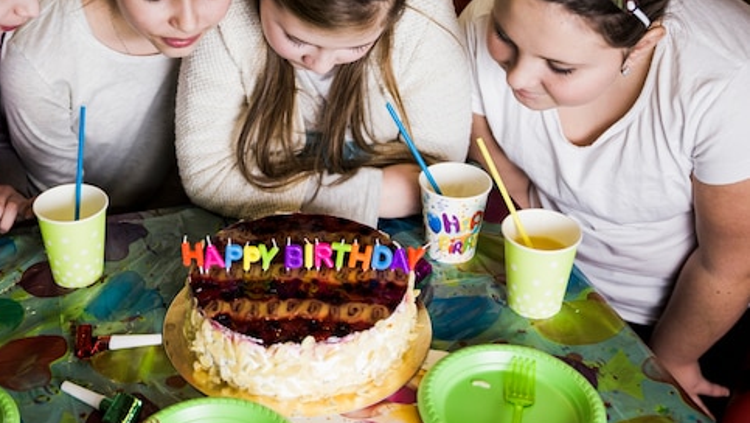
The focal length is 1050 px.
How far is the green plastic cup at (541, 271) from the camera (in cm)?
138.9
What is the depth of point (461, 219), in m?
1.498
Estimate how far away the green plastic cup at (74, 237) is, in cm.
145.2
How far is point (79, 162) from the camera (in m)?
1.513
